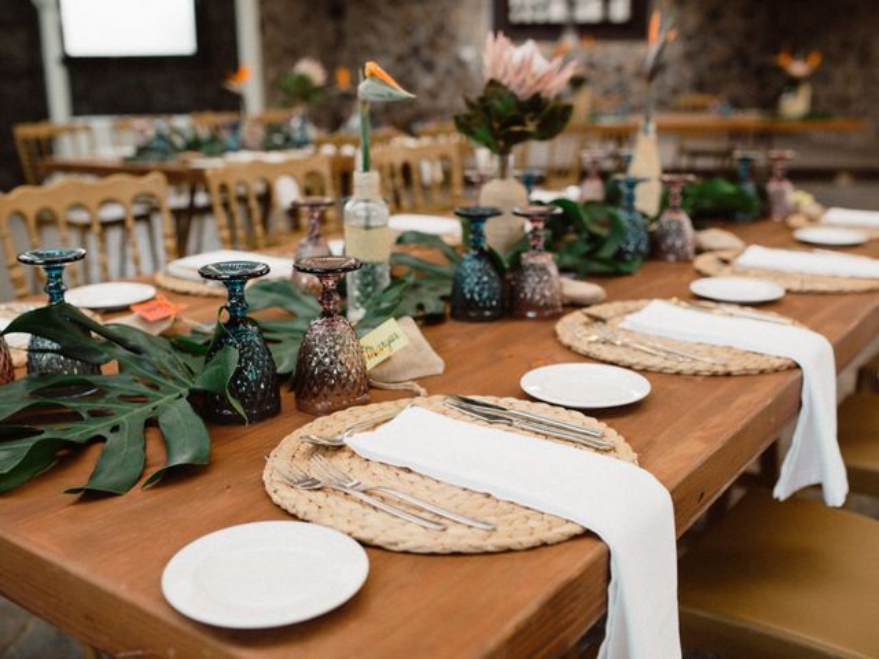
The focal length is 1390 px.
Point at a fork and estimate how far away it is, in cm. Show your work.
Position in the image: (398, 494)
Opposite edges: (311, 463), (493, 529)
Apparent size = sqrt((493 - 311)**2 + (529 - 463)**2) = 194 px
Actual size ~ 18.2 cm
Distance = focal length * actual size / apparent size = 1390 * 18.2 / 194 = 130.4 cm
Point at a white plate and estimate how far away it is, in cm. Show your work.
Position in the image: (264, 574)
Opposite edges: (162, 585), (368, 563)
Apparent size = sqrt((368 - 162)**2 + (585 - 563)**2) = 207 px
Actual size ~ 17.0 cm
Distance = focal length * actual size / apparent size = 1390 * 17.0 / 207 = 114.2 cm
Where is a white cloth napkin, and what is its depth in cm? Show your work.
Position in the image: (815, 386)
Opposite edges: (661, 301), (848, 490)
Apparent size = sqrt((848 - 661)**2 + (490 - 301)**2) = 266 px
Actual size ~ 32.5 cm
Distance = focal length * actual size / apparent size = 1390 * 32.5 / 266 = 169.8 cm
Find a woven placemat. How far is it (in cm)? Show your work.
Position in the image: (422, 486)
Opposite edges: (263, 481), (636, 461)
Apparent size = sqrt((636 - 263)**2 + (481 - 461)**2) = 374 px
Actual size ~ 33.2 cm
Distance = focal length * actual size / apparent size = 1390 * 33.2 / 374 = 123.4 cm
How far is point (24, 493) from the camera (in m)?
1.297
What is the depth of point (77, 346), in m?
1.485
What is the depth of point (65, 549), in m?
1.194
